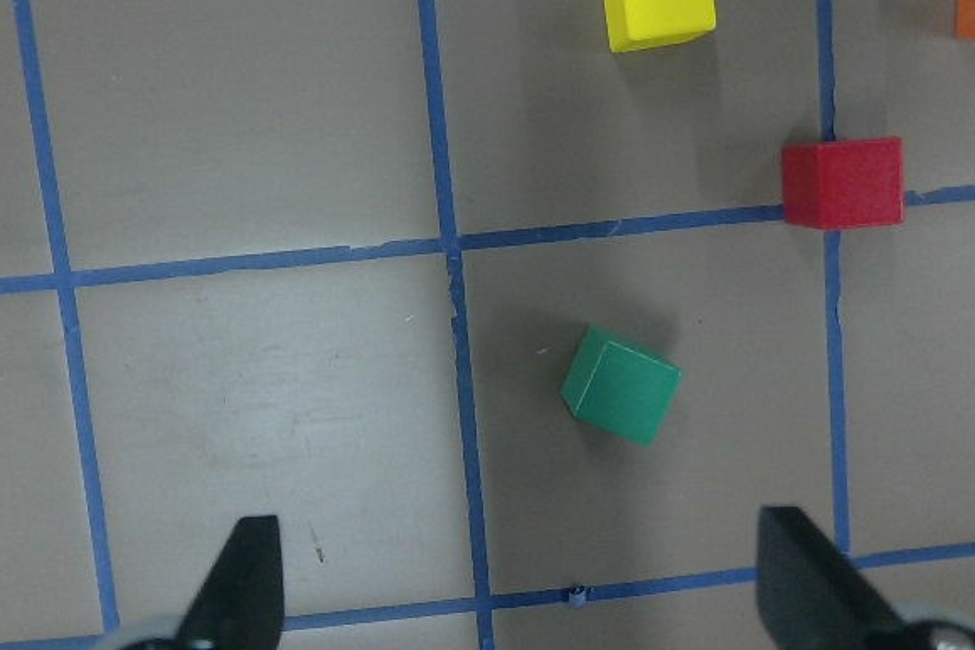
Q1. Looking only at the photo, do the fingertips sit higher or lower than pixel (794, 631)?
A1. higher

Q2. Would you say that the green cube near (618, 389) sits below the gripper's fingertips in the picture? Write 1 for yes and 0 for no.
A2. 0

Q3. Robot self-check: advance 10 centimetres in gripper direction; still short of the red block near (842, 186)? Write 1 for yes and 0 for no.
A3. 1

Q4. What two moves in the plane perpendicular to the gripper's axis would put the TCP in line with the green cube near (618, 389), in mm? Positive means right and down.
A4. +83, +55

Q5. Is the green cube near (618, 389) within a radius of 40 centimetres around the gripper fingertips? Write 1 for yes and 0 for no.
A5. 1

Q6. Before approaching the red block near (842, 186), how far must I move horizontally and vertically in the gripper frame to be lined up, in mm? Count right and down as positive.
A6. +209, -63

